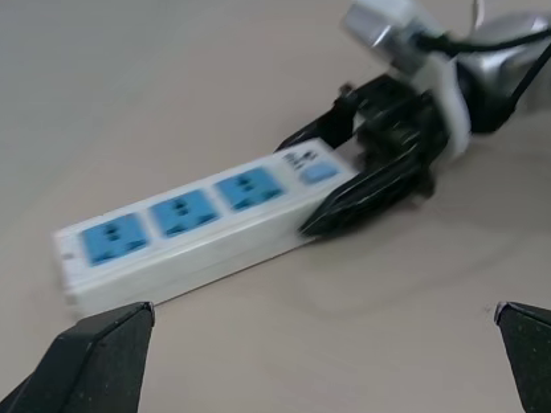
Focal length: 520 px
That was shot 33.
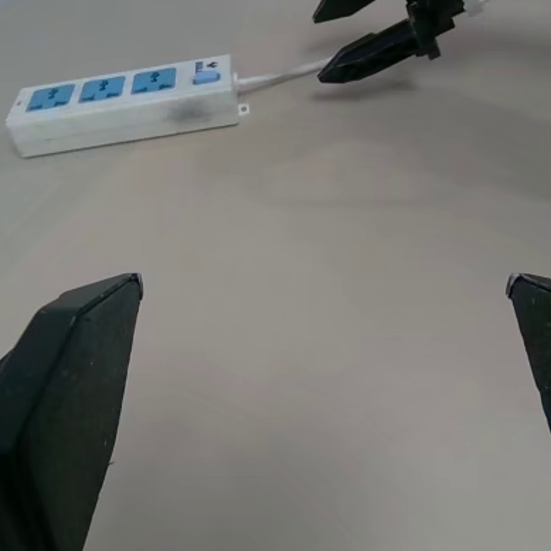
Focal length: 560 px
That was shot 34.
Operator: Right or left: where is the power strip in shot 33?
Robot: left
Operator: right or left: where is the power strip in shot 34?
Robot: left
